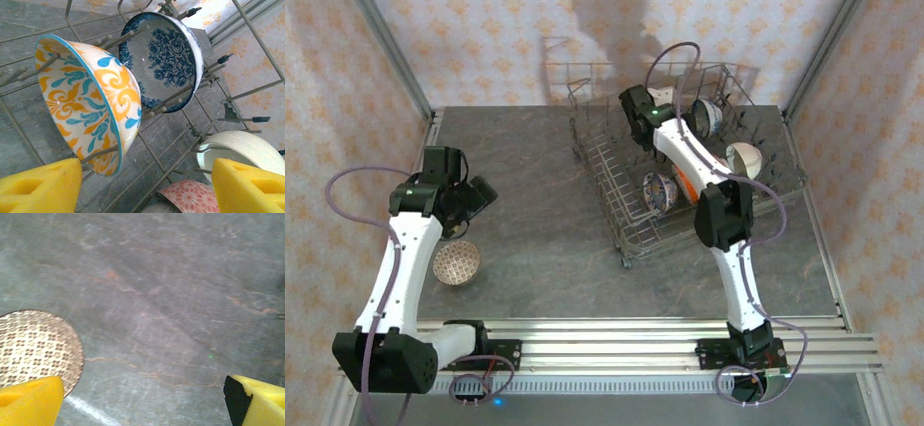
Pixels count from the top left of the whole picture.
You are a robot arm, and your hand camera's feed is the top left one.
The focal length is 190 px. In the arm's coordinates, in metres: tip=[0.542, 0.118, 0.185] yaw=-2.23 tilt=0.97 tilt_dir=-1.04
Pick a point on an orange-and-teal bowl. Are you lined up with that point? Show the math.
Orange-and-teal bowl: pixel (88, 104)
Where the gripper would land, going straight down: (113, 171)
Gap right in the picture ≈ -0.015 m
Gap up in the picture ≈ 0.071 m
Picture right, in the arm's axes = (cos(yaw), sin(yaw)) = (cos(-2.23), sin(-2.23)) = (-0.612, -0.790)
Picture up, in the arm's axes = (-sin(yaw), cos(yaw)) = (0.790, -0.612)
Move = gap right × picture right + gap up × picture up = -0.015 × (-0.612, -0.790) + 0.071 × (0.790, -0.612) = (0.065, -0.032) m
Goal = tip + move = (0.542, 0.118) + (0.065, -0.032) = (0.607, 0.086) m
Distance to move = √(0.065² + (-0.032)²) = 0.072 m
Lined up (within 0.02 m)? 0.072 ≥ 0.02, so no
